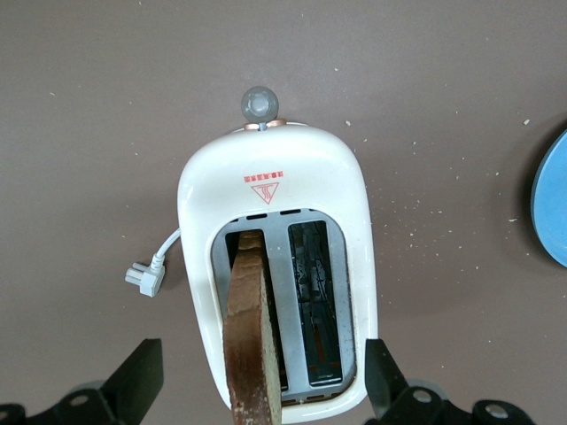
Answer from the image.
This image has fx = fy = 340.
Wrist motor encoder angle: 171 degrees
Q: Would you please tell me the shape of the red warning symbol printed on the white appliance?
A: The red warning symbol is a triangle that points downward.
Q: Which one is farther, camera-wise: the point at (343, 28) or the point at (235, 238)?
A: the point at (343, 28)
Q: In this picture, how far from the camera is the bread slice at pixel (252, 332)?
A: 17.6 centimetres
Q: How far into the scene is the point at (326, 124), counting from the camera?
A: 36.4 centimetres
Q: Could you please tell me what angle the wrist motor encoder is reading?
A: The wrist motor encoder is reading 171 degrees.
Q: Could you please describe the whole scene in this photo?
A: A white two-slot toaster sits on a plain brownish-grey surface scattered with crumbs, with a slice of bread partly in its left slot and its plug lying beside it. Part of a blue object shows at the right edge. Two black gripper fingers reach in from the bottom corners.
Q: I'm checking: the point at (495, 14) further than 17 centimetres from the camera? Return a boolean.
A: true
